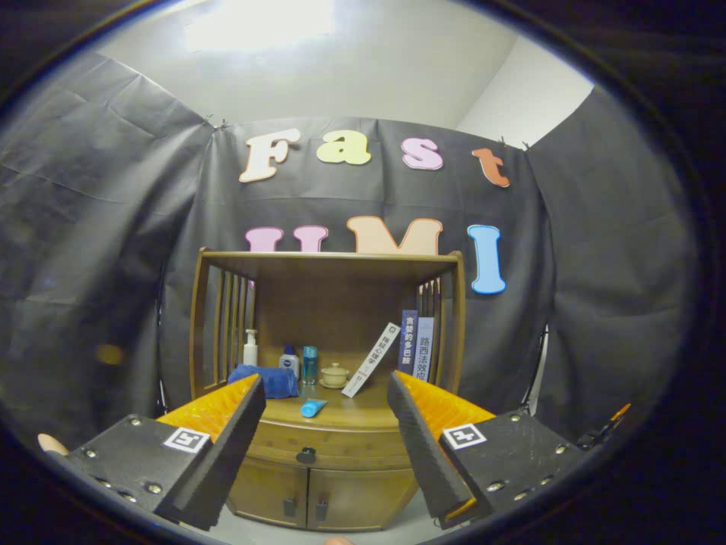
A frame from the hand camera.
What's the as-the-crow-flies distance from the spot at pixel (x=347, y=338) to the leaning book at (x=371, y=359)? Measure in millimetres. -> The distance separating the spot at pixel (x=347, y=338) and the leaning book at (x=371, y=359) is roughly 188 mm.
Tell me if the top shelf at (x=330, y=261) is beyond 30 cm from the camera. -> Yep
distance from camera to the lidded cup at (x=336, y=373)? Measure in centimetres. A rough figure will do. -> The estimated depth of the lidded cup at (x=336, y=373) from the camera is 62 cm.
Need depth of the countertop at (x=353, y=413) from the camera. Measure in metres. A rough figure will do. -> The camera sees the countertop at (x=353, y=413) at a depth of 0.46 m.
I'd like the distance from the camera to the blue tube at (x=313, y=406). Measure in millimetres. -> The camera sees the blue tube at (x=313, y=406) at a depth of 448 mm.
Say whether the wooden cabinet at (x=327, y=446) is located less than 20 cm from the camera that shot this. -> Nope
